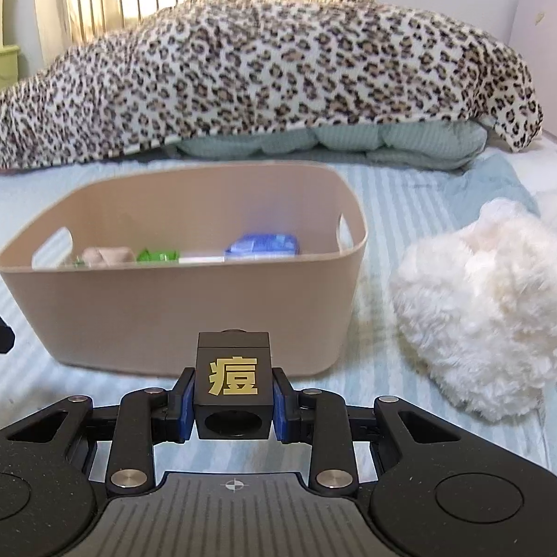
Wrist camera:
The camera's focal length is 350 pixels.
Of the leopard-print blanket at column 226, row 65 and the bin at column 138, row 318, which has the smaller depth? the bin
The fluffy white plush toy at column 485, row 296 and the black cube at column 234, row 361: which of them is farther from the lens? the fluffy white plush toy
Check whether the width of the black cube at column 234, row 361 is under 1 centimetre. nope
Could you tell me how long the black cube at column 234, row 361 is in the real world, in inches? 1.7 inches
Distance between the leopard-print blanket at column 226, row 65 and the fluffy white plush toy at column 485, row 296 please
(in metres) 0.610 metres
